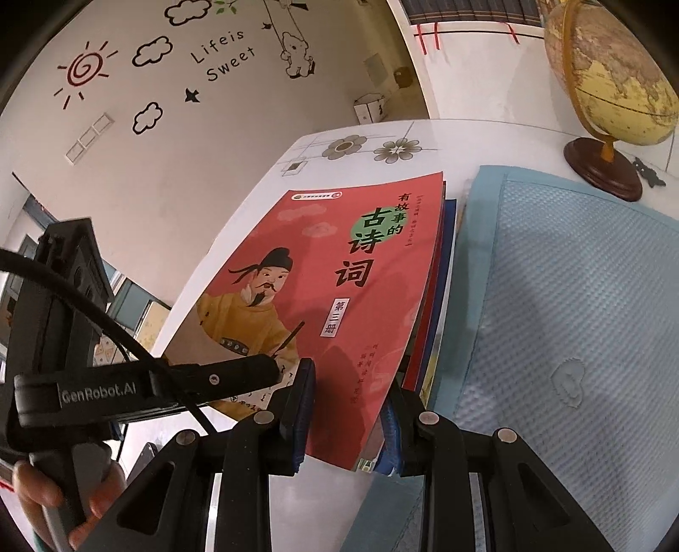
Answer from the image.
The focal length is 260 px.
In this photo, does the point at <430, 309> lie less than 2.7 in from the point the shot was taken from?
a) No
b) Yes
a

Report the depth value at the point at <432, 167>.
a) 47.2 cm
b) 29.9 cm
b

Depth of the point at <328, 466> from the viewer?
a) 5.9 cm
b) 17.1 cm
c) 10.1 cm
b

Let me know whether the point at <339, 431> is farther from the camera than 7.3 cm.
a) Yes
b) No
a

